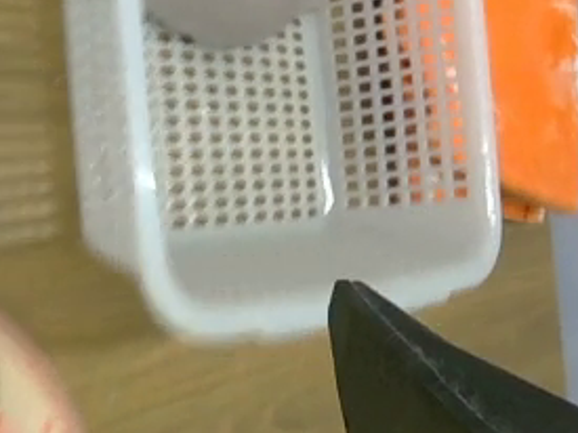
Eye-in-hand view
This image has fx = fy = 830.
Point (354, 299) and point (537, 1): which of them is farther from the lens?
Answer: point (537, 1)
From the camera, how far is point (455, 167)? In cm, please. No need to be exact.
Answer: about 51 centimeters
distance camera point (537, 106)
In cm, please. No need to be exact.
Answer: about 68 centimeters
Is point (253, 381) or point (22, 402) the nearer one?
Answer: point (22, 402)
